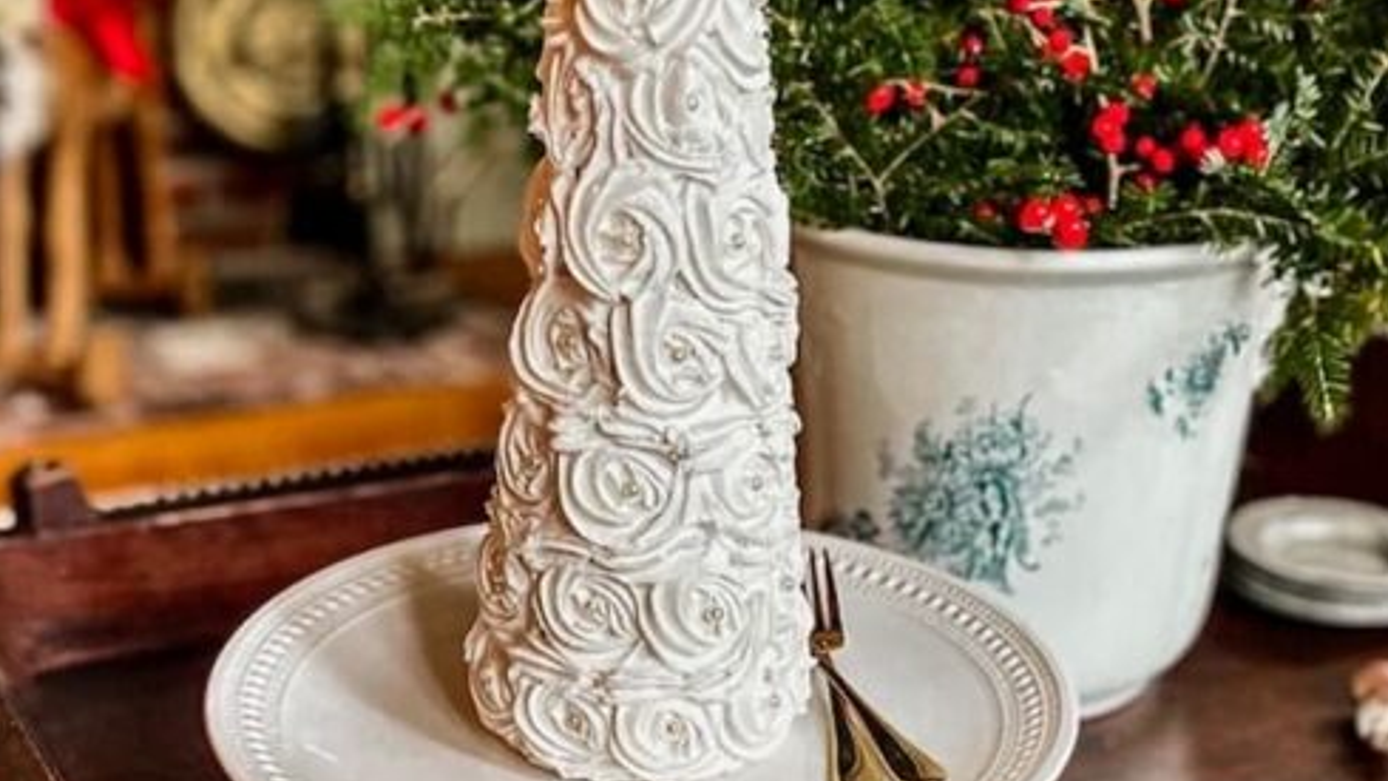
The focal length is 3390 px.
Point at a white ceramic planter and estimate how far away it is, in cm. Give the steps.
Location: (1037, 424)
Opposite edges: (799, 285), (1219, 541)
Size in pixels = sqrt((1219 - 799)**2 + (541 - 285)**2) = 492 px
Real size ~ 18.9 cm
Distance from the camera = focal length * real size / size in pixels = 3390 * 18.9 / 492 = 130.2 cm
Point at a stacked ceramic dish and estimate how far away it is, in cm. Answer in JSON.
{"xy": [1335, 560], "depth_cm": 148.4}
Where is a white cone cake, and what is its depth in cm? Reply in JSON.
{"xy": [651, 325], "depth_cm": 106.6}
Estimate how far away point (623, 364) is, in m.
1.071
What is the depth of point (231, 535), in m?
1.400
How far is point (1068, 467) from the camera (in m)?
1.301
